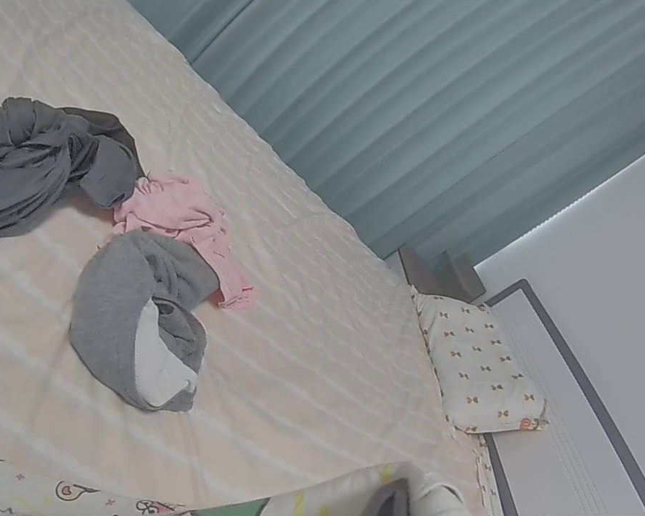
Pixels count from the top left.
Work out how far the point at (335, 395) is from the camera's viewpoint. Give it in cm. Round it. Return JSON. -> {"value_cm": 74}
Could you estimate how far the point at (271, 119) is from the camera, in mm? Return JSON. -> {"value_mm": 1567}
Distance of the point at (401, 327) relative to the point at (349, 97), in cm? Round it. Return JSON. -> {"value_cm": 96}
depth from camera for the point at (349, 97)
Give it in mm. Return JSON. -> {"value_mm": 1508}
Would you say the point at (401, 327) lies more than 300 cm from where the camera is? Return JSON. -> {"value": false}
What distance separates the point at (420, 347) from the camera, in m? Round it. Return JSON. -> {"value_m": 1.28}
